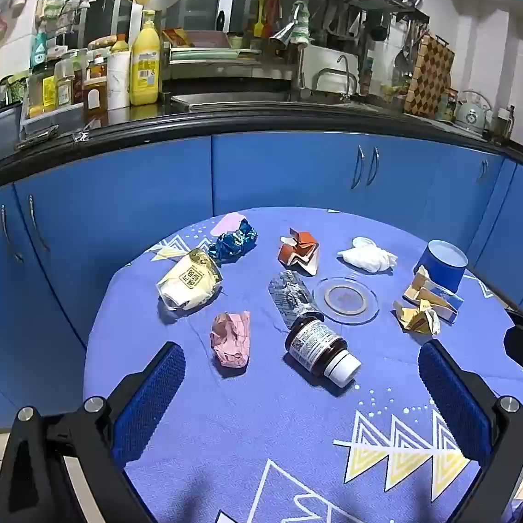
[request] What's the grasp width for the pill bottle near (318, 349) (cm)?
[reply] Width-wise, the pill bottle near (318, 349) comes in at 4.2 cm.
[request] So how long's the pill bottle near (318, 349) (cm)?
[reply] The longest side of the pill bottle near (318, 349) is approximately 7.2 cm.
[request] Can you measure the blue cloth near (259, 447) to the pill bottle near (318, 349) (cm)?
[reply] Measured in 3D, the distance from the blue cloth near (259, 447) to the pill bottle near (318, 349) is 10.0 cm.
[request] the blue foil wrapper near (231, 245) or the pill bottle near (318, 349) nearer to camera
[reply] In this photo, of the blue foil wrapper near (231, 245) and the pill bottle near (318, 349), the one closer to the camera is the pill bottle.
